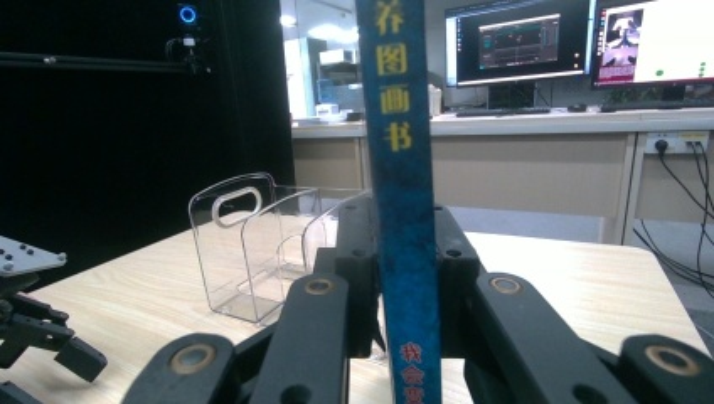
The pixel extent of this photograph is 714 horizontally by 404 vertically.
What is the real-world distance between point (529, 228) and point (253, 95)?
170.9 cm

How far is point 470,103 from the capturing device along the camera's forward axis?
2.326 m

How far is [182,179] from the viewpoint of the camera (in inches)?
64.49

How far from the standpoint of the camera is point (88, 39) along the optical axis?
1.282 m

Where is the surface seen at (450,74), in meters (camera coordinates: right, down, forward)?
(0.508, -0.687, 1.974)

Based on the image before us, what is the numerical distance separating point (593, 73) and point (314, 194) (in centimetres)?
177.8

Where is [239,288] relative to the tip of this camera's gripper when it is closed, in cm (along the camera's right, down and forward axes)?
(-14.5, 9.5, 31.5)

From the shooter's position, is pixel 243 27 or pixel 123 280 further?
pixel 243 27

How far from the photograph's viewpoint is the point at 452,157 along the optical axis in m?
1.707

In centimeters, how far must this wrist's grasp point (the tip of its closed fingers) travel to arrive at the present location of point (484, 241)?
51.6

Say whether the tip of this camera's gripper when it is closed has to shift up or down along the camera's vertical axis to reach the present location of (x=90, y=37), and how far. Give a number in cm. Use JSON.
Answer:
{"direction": "up", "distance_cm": 58.8}

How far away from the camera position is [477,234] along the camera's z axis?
61.1cm

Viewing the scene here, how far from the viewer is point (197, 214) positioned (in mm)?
413

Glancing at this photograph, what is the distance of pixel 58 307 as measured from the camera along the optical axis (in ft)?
1.618

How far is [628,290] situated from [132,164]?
1599 millimetres

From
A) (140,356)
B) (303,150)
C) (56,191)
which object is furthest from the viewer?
(303,150)

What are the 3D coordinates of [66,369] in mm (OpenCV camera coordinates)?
(-293, 170, 368)

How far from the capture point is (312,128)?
2.004 m

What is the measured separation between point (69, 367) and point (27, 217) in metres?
1.148

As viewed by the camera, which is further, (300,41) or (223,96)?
(300,41)

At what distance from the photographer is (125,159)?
4.643 ft

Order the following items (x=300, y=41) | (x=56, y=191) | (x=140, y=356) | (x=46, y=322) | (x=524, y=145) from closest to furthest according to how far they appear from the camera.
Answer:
(x=46, y=322) → (x=140, y=356) → (x=56, y=191) → (x=524, y=145) → (x=300, y=41)

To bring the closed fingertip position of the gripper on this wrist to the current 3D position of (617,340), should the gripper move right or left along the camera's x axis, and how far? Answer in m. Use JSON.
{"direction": "right", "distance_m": 0.237}

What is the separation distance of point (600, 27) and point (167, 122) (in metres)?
1.943

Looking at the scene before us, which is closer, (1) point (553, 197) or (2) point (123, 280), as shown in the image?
(2) point (123, 280)

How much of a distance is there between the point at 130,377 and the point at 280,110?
5.247ft

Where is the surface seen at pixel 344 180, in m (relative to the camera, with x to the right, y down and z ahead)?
(-0.066, -0.116, 2.023)
